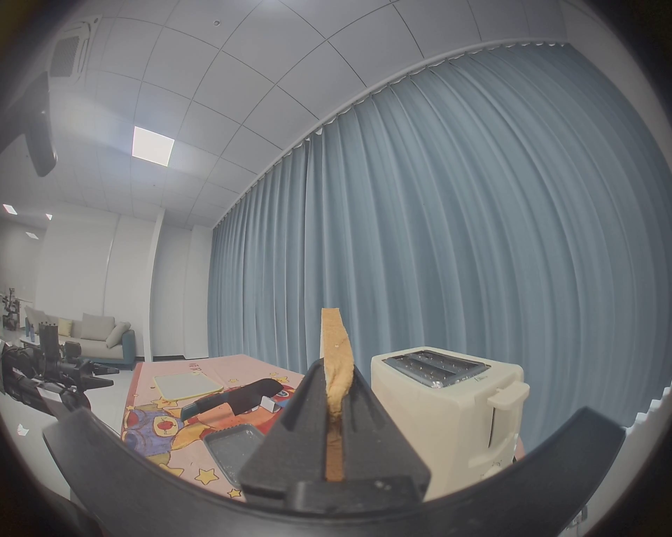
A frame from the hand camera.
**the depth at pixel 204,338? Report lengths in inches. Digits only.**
118.0

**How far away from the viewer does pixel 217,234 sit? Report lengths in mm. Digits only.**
3357

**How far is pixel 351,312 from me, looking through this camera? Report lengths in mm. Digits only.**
1125

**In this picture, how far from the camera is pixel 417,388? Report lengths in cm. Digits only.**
16.5

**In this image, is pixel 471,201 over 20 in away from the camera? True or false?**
true

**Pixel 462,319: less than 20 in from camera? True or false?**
false

